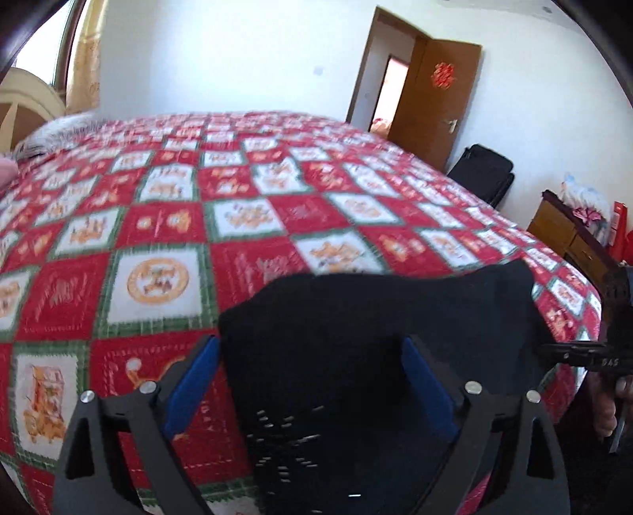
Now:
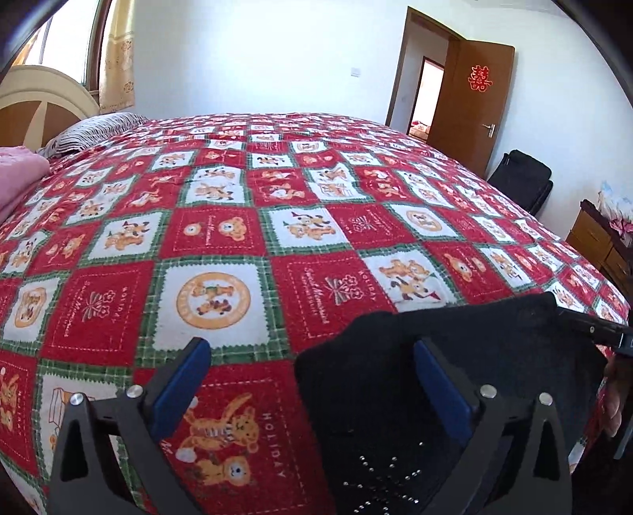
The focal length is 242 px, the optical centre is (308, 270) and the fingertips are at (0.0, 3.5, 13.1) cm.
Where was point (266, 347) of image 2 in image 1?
[199, 318]
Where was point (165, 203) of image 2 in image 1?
[122, 201]
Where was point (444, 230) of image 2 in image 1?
[383, 216]
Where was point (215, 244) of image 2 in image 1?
[163, 235]
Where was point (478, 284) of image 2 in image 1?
[413, 263]
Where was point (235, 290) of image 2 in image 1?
[177, 272]
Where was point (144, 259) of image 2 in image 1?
[102, 251]
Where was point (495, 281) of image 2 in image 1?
[434, 261]
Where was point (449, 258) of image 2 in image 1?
[383, 240]
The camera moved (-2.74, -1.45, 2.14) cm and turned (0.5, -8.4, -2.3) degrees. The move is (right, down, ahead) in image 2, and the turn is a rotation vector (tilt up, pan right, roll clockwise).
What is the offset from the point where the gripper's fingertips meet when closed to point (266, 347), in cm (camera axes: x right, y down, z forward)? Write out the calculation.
Match in image 1: (199, 318)
Lens distortion: small
Without the rotation = (199, 318) rotated by (-0.5, 8.4, 2.3) degrees = (237, 314)
Disparity in y = 314 − 347 = -33 px
Pixels from centre = 314 − 270 = 44 px
Depth = (focal length × move down − pixels from centre × move ahead) / disparity = (242 × (-1.45) − 44 × 2.14) / (-33) = (-350.9 − 94.16) / (-33) = -445.06 / (-33) = 13.5 cm
Right of the camera ≈ -2.5 cm
Down from the camera ≈ 4.5 cm
From the fingertips = (right, down, depth) − fingertips = (-2.5, 4.5, 13.5) − (0.0, 3.5, 13.1) = (-2.5, 1.0, 0.4) cm
Between the fingers? maybe
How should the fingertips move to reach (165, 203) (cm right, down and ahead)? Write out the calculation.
Match in image 1: (122, 201)
Lens distortion: too large to triangulate
Depth ≈ 24.5 cm
Right of the camera ≈ -17.2 cm
Down from the camera ≈ -8.0 cm
From the fingertips = (right, down, depth) − fingertips = (-17.2, -8.0, 24.5) − (0.0, 3.5, 13.1) = (-17.2, -11.5, 11.4) cm
Between the fingers? no
